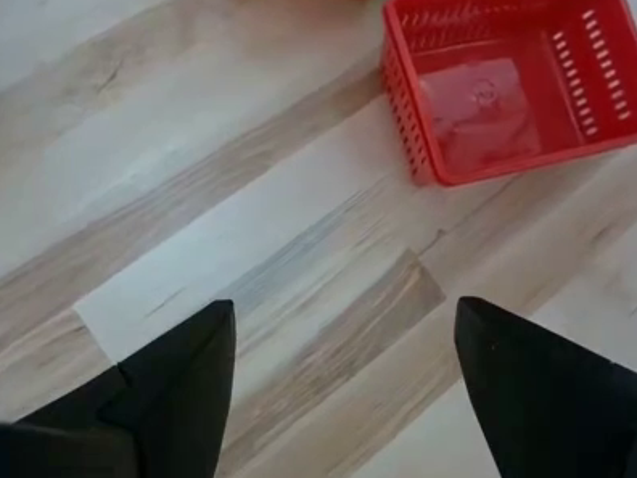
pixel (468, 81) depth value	36 cm
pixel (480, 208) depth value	35 cm
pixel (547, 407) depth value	7 cm
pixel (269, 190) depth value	32 cm
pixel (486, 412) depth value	9 cm
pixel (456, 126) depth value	35 cm
